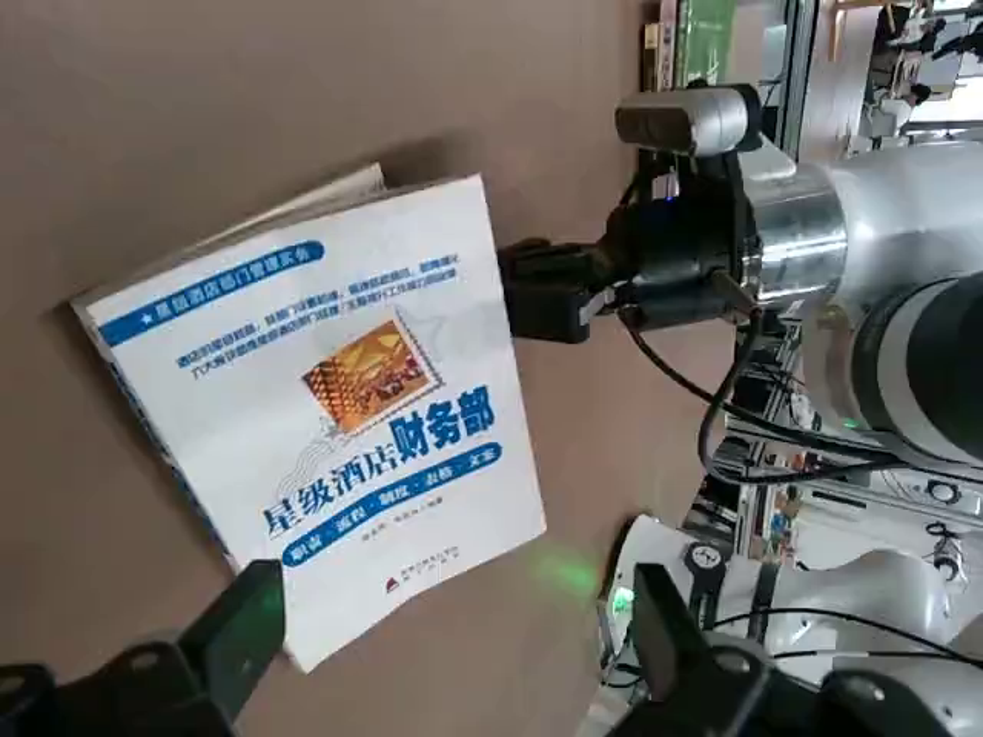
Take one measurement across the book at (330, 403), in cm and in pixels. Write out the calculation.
Actual size ≈ 17.4 cm
Edges: (185, 489), (503, 302)
Size in the image = sqrt((503 - 185)^2 + (489 - 302)^2) = 369 px
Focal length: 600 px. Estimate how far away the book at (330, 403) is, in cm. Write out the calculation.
Distance from the camera = focal length * actual size / size in the image = 600 * 17.4 / 369 = 28.3 cm
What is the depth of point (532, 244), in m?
0.40
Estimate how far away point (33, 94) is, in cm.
19.8
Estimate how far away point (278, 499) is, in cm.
28.4
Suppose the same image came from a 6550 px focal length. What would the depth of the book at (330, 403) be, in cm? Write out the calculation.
Distance from the camera = focal length * actual size / size in the image = 6550 * 17.4 / 369 = 308.9 cm
